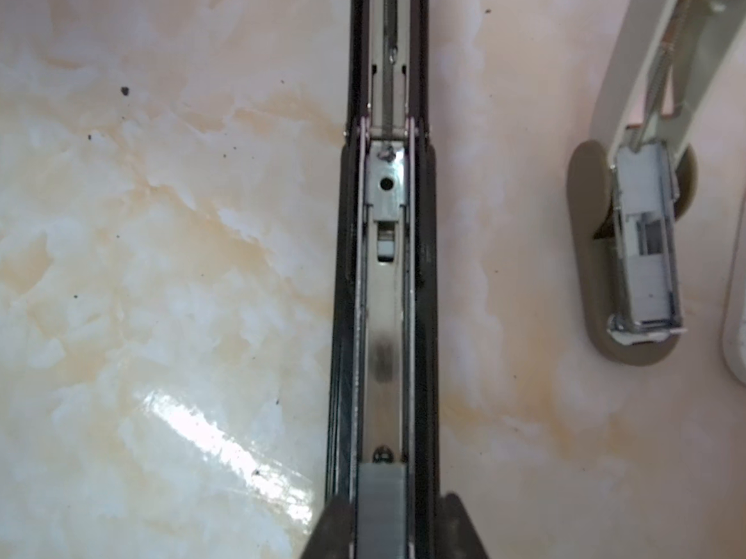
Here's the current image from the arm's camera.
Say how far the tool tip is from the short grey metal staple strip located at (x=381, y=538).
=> 0.8 cm
